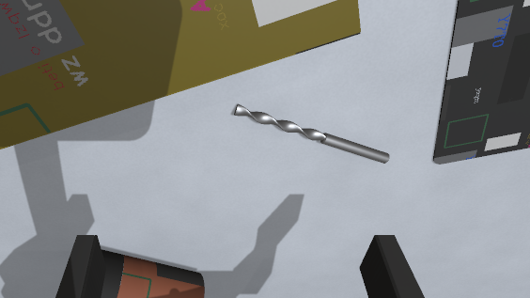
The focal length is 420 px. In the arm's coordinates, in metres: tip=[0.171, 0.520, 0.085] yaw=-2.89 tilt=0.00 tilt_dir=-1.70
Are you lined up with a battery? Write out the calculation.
Battery: at (150, 297)
Where the gripper would land: (227, 157)
Offset right in the picture ~ -0.031 m
Offset up in the picture ~ -0.058 m
Picture right, in the arm's axes = (cos(yaw), sin(yaw)) = (cos(-2.89), sin(-2.89)) = (-0.969, -0.249)
Picture up, in the arm's axes = (-sin(yaw), cos(yaw)) = (0.249, -0.969)
Move = offset right * picture right + offset up * picture up = -0.031 * (-0.969, -0.249) + (-0.058) * (0.249, -0.969) = (0.016, 0.064) m
New position = tip + move = (0.171, 0.520) + (0.016, 0.064) = (0.187, 0.584) m
Length of the move = sqrt(0.016**2 + 0.064**2) = 0.066 m
Lined up (within 0.02 m)? 0.066 >= 0.02, so no
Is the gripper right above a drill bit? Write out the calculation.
Drill bit: at (316, 135)
Where the gripper would land: (227, 157)
Offset right in the picture ~ 0.031 m
Offset up in the picture ~ 0.013 m
Picture right, in the arm's axes = (cos(yaw), sin(yaw)) = (cos(-2.89), sin(-2.89)) = (-0.969, -0.249)
Picture up, in the arm's axes = (-sin(yaw), cos(yaw)) = (0.249, -0.969)
Move = offset right * picture right + offset up * picture up = 0.031 * (-0.969, -0.249) + 0.013 * (0.249, -0.969) = (-0.027, -0.020) m
New position = tip + move = (0.171, 0.520) + (-0.027, -0.020) = (0.144, 0.500) m
Length of the move = sqrt((-0.027)**2 + (-0.020)**2) = 0.034 m
Lined up (within 0.02 m)? 0.034 >= 0.02, so no
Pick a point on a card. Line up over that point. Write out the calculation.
Card: at (522, 63)
Where the gripper would land: (227, 157)
Offset right in the picture ~ 0.091 m
Offset up in the picture ~ 0.040 m
Picture right, in the arm's axes = (cos(yaw), sin(yaw)) = (cos(-2.89), sin(-2.89)) = (-0.969, -0.249)
Picture up, in the arm's axes = (-sin(yaw), cos(yaw)) = (0.249, -0.969)
Move = offset right * picture right + offset up * picture up = 0.091 * (-0.969, -0.249) + 0.040 * (0.249, -0.969) = (-0.078, -0.061) m
New position = tip + move = (0.171, 0.520) + (-0.078, -0.061) = (0.093, 0.459) m
Length of the move = sqrt((-0.078)**2 + (-0.061)**2) = 0.099 m
Lined up already (within 0.02 m)? 0.099 >= 0.02, so no
